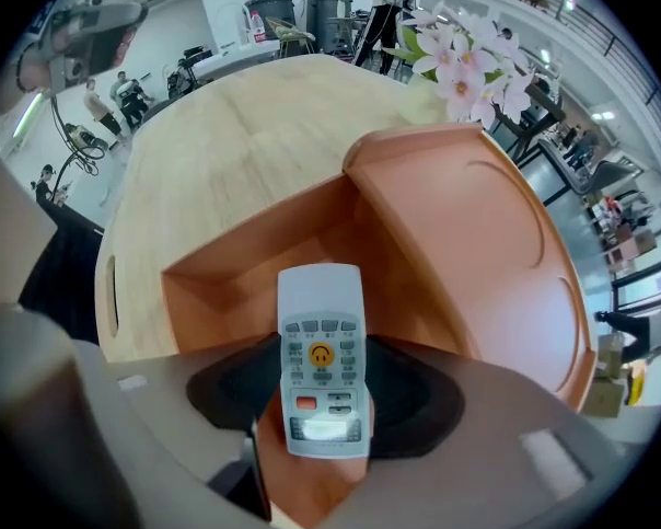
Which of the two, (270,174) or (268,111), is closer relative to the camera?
(270,174)

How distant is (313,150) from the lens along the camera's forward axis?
17.9 centimetres

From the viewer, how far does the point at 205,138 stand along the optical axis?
20.2 centimetres

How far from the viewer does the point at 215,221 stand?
0.517 ft

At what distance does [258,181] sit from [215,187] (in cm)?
6.2

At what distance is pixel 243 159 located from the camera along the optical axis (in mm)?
180

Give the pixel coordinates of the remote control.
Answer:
(324, 358)

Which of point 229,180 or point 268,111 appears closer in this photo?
point 229,180

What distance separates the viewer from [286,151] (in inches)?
7.10

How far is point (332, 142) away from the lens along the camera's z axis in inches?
7.20

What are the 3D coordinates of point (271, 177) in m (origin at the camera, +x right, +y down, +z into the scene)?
(-0.067, -0.099, 0.169)

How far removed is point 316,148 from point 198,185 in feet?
0.545

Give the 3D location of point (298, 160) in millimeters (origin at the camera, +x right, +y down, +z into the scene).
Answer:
(-38, -124, 175)

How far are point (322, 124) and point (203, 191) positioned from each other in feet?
0.627

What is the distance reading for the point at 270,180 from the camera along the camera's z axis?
0.553 ft

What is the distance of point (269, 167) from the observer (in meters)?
0.174

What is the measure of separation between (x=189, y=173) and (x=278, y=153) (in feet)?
0.471

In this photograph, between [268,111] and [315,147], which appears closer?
[315,147]
